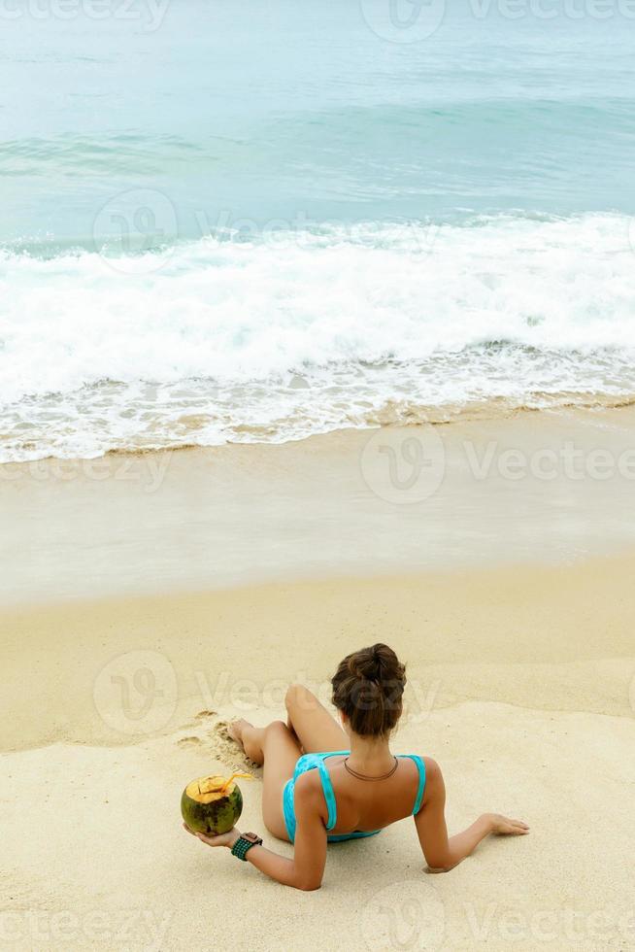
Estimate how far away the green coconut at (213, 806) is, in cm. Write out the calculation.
Edges: (180, 806), (243, 806)
Real size ≈ 20.1 cm
Size in pixels = 243 − 180 = 63 px
Focal length ≈ 1700 px
Distance from the camera = focal length × real size / size in pixels = 1700 × 20.1 / 63 = 542.4 cm
